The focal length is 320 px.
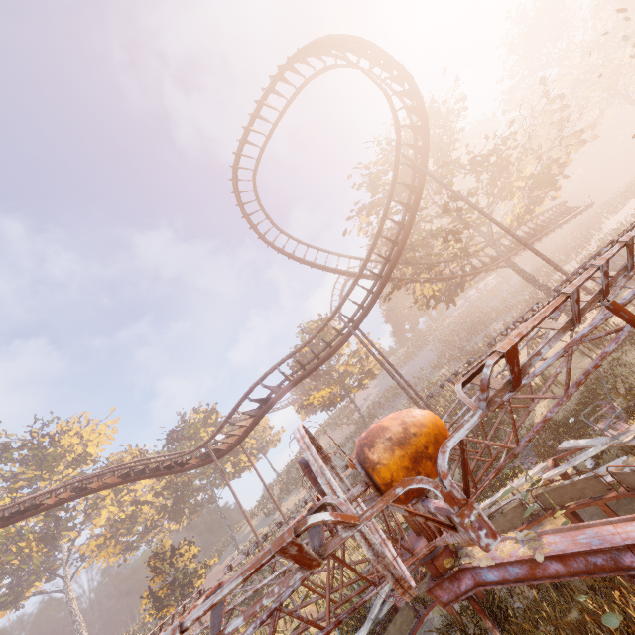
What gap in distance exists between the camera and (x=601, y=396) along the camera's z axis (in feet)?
36.2

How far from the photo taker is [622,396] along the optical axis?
29.9ft

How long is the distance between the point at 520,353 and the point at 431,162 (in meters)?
16.9

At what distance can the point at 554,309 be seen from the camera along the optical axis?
1.31 meters

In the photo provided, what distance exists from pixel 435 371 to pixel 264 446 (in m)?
34.7

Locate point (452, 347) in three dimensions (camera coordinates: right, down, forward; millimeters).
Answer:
(18555, 4146, 43500)

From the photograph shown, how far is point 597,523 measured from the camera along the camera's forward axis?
4.31 meters

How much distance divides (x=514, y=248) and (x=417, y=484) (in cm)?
2841

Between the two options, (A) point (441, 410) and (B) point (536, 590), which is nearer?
(B) point (536, 590)

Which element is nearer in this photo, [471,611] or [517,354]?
[517,354]

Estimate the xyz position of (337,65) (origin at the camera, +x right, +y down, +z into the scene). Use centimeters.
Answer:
(111, -1376, 1738)

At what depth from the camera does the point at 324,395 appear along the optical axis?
33844 mm

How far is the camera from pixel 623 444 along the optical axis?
698 cm

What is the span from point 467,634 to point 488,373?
28.5ft

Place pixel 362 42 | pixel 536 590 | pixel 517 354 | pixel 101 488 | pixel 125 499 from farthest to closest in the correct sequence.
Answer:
1. pixel 125 499
2. pixel 101 488
3. pixel 362 42
4. pixel 536 590
5. pixel 517 354

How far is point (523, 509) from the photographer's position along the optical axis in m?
7.15

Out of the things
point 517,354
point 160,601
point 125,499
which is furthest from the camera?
point 125,499

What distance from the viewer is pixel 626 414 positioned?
8.37 meters

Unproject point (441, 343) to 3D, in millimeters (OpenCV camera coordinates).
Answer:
(20438, 4350, 52531)

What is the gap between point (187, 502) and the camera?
139ft

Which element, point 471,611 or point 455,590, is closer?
point 455,590

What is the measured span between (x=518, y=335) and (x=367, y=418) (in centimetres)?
4839

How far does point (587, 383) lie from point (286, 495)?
46.8m
